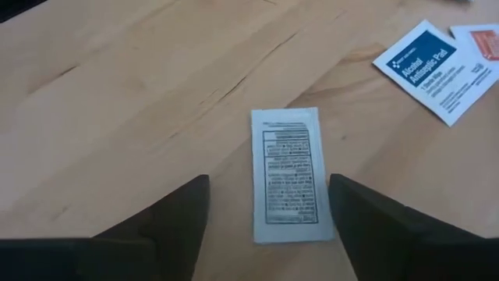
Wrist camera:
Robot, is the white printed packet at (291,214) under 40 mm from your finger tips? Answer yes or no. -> yes
